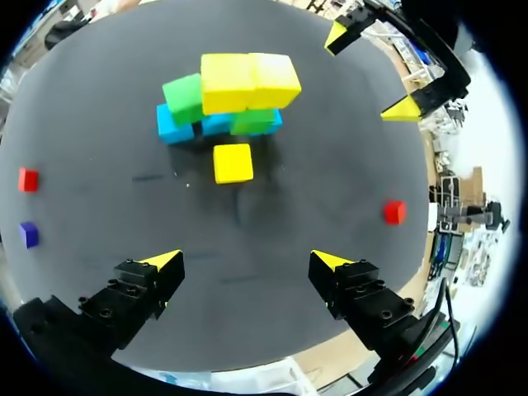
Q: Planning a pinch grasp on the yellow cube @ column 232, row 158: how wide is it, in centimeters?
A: approximately 3.1 cm
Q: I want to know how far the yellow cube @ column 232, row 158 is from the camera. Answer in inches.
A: approximately 5.6 in
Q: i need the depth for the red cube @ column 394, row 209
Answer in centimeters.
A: approximately 21.2 cm
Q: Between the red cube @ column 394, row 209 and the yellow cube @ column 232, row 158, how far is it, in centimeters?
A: approximately 26.2 cm
